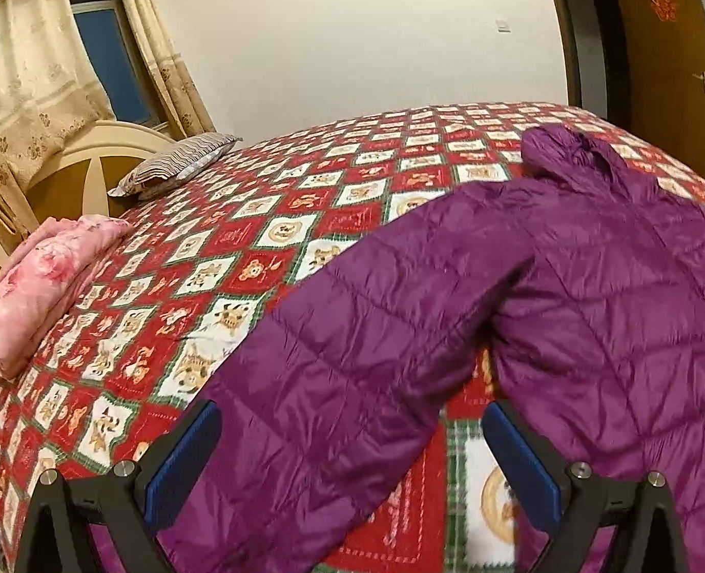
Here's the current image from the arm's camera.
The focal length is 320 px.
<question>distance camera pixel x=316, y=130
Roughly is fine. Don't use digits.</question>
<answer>One hundred thirteen centimetres</answer>
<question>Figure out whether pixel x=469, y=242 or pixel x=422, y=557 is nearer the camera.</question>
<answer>Pixel x=422, y=557</answer>
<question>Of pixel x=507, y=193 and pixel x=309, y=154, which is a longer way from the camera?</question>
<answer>Pixel x=309, y=154</answer>
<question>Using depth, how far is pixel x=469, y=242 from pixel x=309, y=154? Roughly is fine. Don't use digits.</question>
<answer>Sixty-five centimetres</answer>
